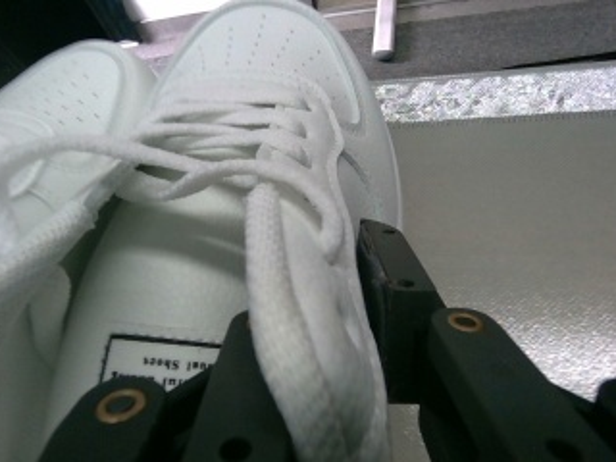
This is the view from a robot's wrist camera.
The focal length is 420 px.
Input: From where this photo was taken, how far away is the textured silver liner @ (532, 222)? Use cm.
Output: 16.5 cm.
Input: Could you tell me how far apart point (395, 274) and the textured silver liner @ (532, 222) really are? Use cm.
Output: 10.9 cm.
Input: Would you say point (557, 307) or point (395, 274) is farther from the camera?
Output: Point (557, 307).
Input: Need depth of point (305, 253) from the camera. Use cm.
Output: 7.0 cm.
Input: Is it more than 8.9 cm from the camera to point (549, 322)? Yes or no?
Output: Yes.
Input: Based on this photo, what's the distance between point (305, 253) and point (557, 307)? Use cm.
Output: 12.1 cm.
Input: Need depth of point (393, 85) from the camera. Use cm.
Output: 21.0 cm.
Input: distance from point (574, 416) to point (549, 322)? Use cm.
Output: 10.8 cm.
